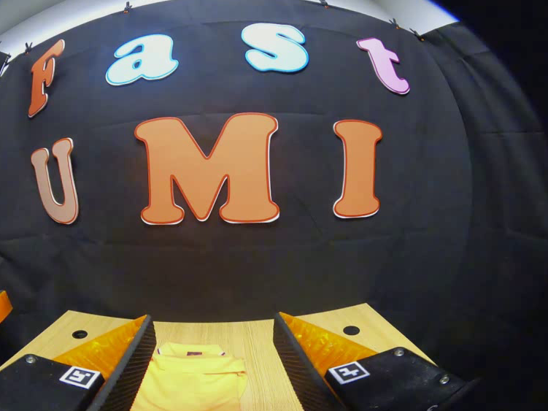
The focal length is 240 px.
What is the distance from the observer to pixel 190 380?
0.333m

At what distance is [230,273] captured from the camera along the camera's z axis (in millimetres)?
585

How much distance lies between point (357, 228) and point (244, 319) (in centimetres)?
44.1

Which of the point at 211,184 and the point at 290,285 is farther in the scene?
the point at 290,285

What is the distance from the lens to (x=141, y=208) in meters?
0.516

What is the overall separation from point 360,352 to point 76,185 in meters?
0.715

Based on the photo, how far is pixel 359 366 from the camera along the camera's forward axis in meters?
0.073

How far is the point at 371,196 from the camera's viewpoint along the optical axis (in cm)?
61.8

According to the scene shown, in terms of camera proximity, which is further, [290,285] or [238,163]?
[290,285]

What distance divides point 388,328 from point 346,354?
0.635 metres

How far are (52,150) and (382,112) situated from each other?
3.260ft

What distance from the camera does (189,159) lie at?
510mm

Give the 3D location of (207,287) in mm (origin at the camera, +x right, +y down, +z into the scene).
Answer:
(-170, 253, 583)

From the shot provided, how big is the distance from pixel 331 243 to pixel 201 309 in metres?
0.422

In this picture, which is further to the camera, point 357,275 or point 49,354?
point 357,275

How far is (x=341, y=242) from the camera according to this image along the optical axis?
625 mm

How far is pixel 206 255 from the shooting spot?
0.564 meters

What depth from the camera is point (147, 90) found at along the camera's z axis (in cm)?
46.8

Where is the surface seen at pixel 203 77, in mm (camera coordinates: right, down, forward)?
(-150, -370, 490)

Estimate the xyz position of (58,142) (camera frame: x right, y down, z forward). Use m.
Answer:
(-0.608, -0.231, 0.446)

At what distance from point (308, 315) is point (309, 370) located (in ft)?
2.185
